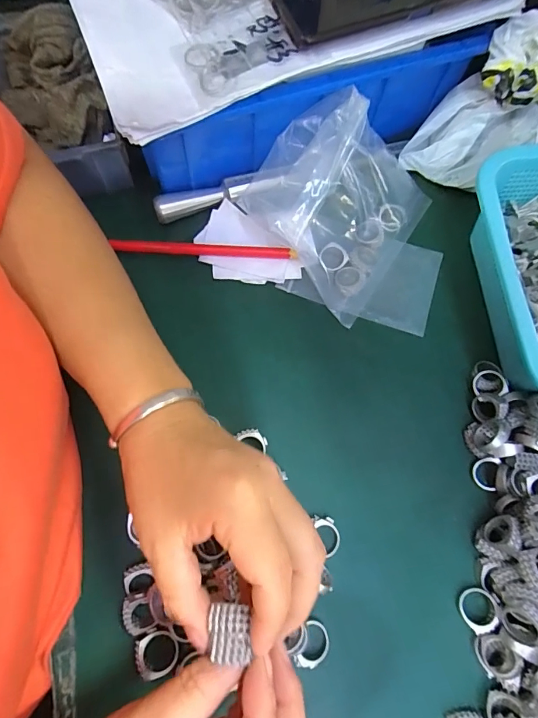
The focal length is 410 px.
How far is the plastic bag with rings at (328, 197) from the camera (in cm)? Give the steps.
Edges: (289, 125), (421, 336)
Physical size ≈ 19.0 cm
Size in the image = √((421 − 289)² + (336 − 125)²) = 249 px
Distance = focal length × physical size ÷ size in the image = 410 × 19.0 ÷ 249 = 31.3 cm
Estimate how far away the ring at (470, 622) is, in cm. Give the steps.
Edges: (478, 587), (478, 636)
Physical size ≈ 3.1 cm
Size in the image = 636 − 587 = 49 px
Distance = focal length × physical size ÷ size in the image = 410 × 3.1 ÷ 49 = 25.9 cm
